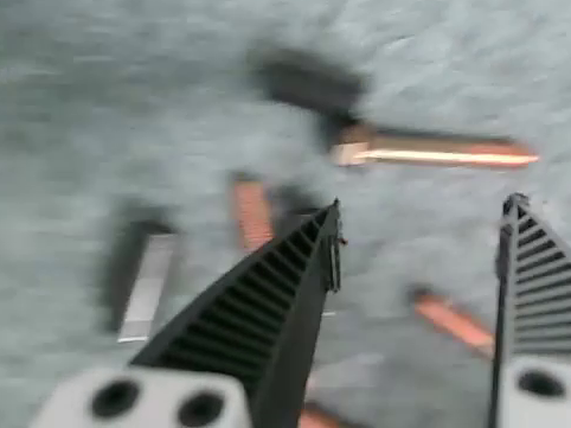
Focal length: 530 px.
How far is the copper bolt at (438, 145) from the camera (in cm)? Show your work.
Real size ≈ 7.3 cm
Endpoints: (335, 144), (526, 147)
Size in pixels = sqrt((526 - 335)^2 + (147 - 144)^2) = 191 px
Depth = focal length * real size / size in pixels = 530 * 7.3 / 191 = 20.3 cm
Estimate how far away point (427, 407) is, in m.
0.19
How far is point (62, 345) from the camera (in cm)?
17.1
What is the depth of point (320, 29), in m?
0.20
